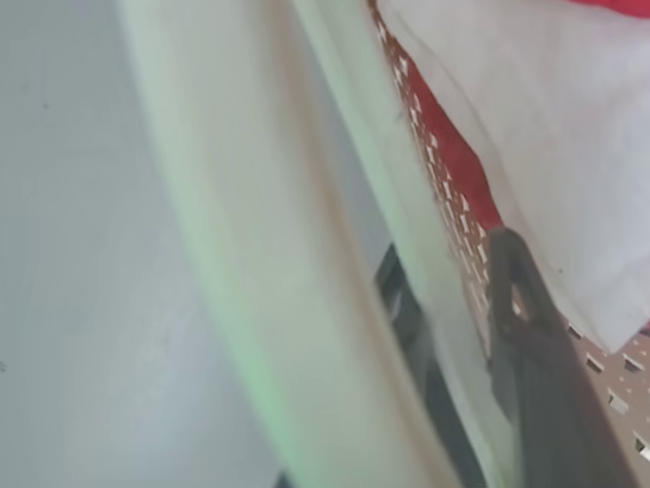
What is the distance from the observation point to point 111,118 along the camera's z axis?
0.479m

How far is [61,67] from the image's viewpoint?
47.1 centimetres

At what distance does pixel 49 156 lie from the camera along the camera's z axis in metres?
0.492

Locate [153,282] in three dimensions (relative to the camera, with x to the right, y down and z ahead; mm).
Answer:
(-131, 29, 513)

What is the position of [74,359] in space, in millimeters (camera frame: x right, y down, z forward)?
(-196, 92, 537)

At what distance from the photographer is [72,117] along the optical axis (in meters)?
0.482

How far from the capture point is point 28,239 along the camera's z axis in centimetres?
51.4

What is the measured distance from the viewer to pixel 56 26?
0.462 metres

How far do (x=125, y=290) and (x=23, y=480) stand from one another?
0.183 meters

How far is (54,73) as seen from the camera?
1.553ft

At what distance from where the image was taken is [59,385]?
0.543 meters

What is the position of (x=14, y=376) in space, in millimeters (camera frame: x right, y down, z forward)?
(-244, 106, 547)

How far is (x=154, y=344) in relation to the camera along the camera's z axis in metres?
0.519
